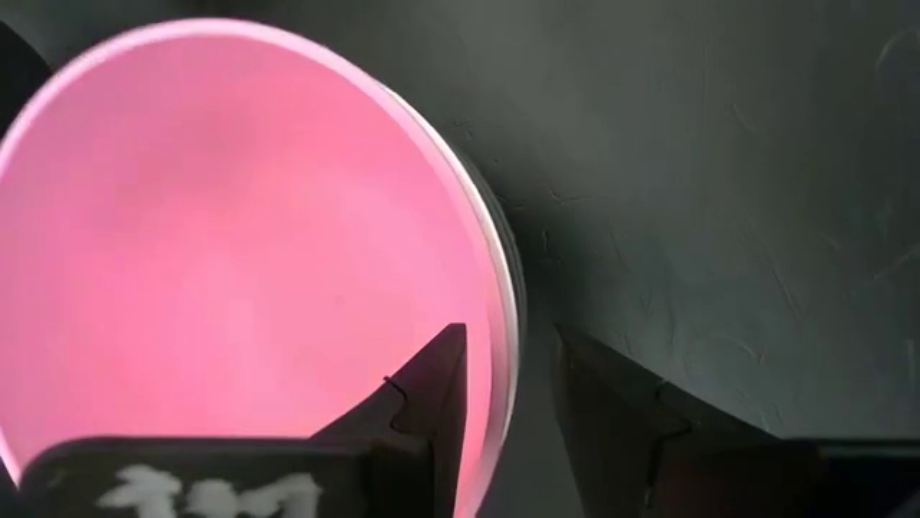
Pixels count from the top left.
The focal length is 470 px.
how much further forward from fingertips to the pink bowl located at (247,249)
(A) 7cm (B) 4cm
A

Could you work out how far sideways the hand has to go to line up with the pink bowl?
(A) right 9cm (B) left 9cm
B

